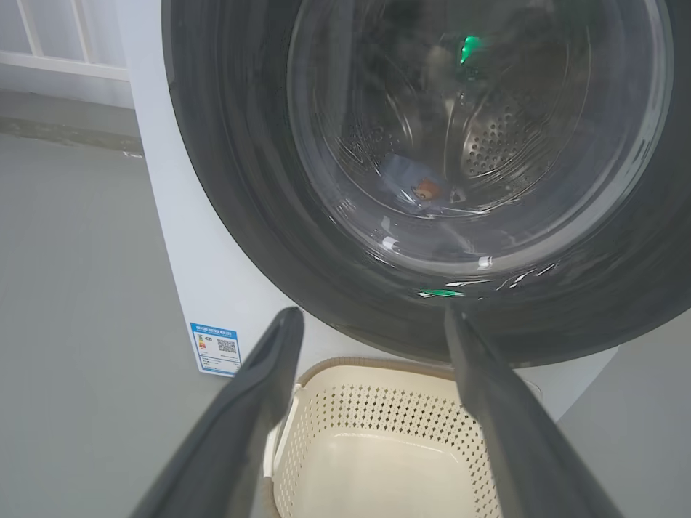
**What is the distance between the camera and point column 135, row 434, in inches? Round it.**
20 inches.

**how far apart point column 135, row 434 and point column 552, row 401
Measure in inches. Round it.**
23 inches.

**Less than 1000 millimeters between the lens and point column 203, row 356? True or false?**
True.

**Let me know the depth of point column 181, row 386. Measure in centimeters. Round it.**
56 centimeters.

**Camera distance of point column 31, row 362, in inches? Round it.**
23 inches.

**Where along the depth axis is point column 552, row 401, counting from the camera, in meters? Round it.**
0.48 meters.

